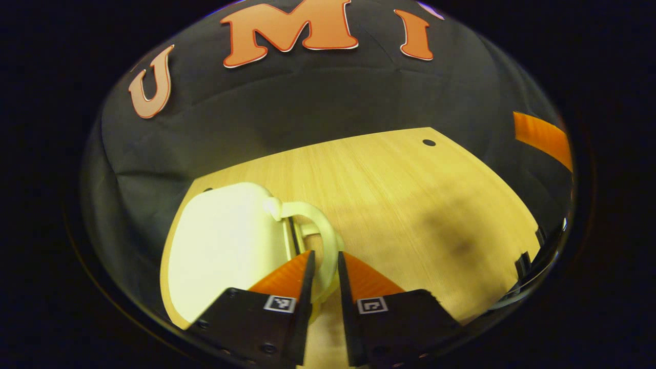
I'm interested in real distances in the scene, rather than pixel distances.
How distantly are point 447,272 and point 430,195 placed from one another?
0.724 feet

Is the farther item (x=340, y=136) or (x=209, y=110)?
(x=340, y=136)

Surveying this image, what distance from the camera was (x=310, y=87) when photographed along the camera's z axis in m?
0.393

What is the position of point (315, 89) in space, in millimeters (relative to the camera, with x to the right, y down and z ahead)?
(-33, -322, 401)

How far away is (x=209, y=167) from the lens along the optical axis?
51.8cm

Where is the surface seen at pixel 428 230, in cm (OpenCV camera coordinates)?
(21.4, 10.5, 28.9)

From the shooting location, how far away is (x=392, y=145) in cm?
53.4

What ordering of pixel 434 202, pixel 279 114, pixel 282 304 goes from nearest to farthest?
1. pixel 282 304
2. pixel 434 202
3. pixel 279 114

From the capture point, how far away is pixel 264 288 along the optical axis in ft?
0.245

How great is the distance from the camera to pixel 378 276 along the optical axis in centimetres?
9.2

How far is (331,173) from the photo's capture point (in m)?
0.474

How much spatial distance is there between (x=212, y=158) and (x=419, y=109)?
84.3 cm

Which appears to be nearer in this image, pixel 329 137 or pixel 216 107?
pixel 216 107

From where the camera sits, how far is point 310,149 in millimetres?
586

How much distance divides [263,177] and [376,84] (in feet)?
1.677

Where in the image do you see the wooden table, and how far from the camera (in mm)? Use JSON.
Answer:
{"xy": [399, 194], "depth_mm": 374}

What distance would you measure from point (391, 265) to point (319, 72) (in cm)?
55.9

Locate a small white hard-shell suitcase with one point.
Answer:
(225, 241)

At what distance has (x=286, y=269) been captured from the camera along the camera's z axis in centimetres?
10.4
